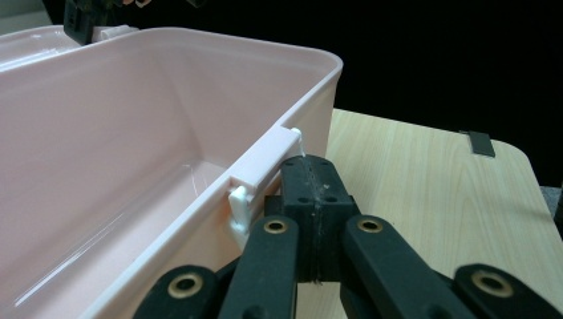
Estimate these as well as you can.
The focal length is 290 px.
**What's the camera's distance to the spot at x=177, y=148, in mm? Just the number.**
275

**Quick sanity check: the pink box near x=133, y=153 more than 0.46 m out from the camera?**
No.

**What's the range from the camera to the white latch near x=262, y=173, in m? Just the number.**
0.08

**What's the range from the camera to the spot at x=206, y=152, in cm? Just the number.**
28

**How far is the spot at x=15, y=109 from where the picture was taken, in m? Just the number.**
0.16

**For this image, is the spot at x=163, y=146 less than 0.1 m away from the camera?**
No.

